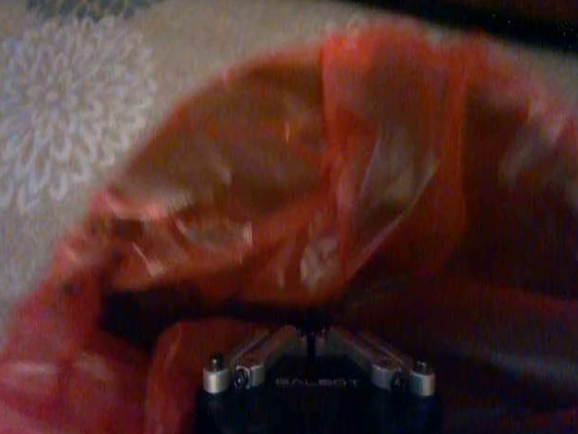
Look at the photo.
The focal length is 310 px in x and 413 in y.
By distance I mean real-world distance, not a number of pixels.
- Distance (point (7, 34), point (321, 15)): 578 millimetres
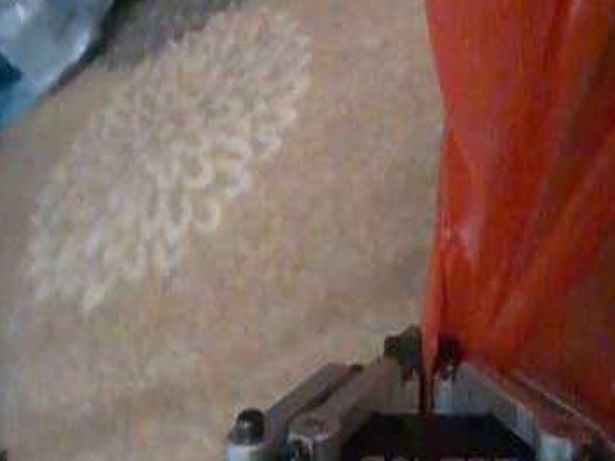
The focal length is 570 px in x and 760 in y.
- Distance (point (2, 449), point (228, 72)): 330 millimetres
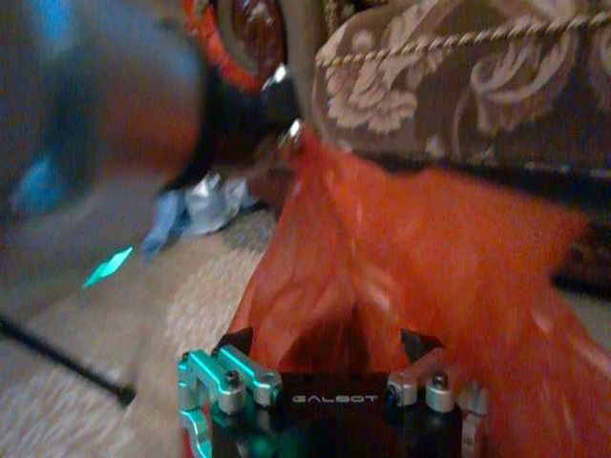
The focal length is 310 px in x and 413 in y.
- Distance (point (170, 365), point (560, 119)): 814 millimetres
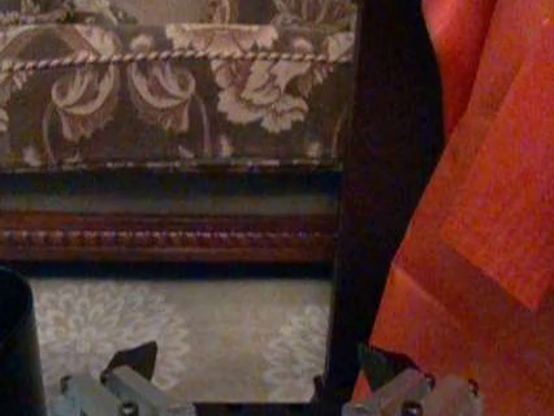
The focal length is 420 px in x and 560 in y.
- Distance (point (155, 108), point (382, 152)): 456 millimetres
